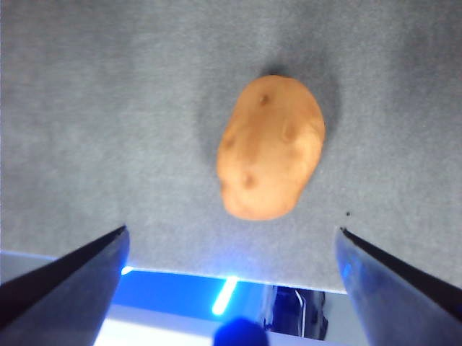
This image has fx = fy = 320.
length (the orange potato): 9 cm.
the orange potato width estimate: 6 cm.
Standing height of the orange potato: 6 cm.
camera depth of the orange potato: 18 cm.
